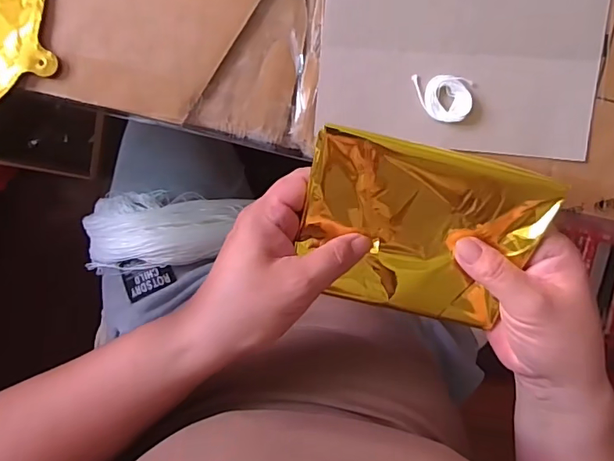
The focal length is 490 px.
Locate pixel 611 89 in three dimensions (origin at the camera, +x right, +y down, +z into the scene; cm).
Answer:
(21.4, -9.9, 34.2)

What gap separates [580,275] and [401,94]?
0.16 metres

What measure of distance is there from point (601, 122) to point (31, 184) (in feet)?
4.33

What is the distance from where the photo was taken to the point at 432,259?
0.31 m

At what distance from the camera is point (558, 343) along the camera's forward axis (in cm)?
28.1

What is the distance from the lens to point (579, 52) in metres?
0.34

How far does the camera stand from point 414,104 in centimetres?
33.0

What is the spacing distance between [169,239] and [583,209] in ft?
1.15

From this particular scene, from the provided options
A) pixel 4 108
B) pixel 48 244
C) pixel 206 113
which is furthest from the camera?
pixel 48 244

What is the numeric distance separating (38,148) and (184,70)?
2.263 ft

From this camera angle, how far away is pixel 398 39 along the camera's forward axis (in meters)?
0.32

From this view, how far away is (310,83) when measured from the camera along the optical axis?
32.7 centimetres

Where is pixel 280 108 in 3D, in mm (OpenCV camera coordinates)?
(-18, -83, 331)

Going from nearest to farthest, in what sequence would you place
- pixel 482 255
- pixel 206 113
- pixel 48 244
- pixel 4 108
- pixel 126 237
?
pixel 482 255
pixel 206 113
pixel 126 237
pixel 4 108
pixel 48 244

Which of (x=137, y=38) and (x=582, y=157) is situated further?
(x=582, y=157)

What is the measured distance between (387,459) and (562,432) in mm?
134

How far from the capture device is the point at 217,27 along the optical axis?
315mm

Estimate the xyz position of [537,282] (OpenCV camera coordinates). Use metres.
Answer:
(0.137, 0.031, 0.289)

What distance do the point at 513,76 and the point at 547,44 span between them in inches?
1.25

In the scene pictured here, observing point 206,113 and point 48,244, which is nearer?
point 206,113

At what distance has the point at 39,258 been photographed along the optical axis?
4.396ft

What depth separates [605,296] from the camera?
606 mm
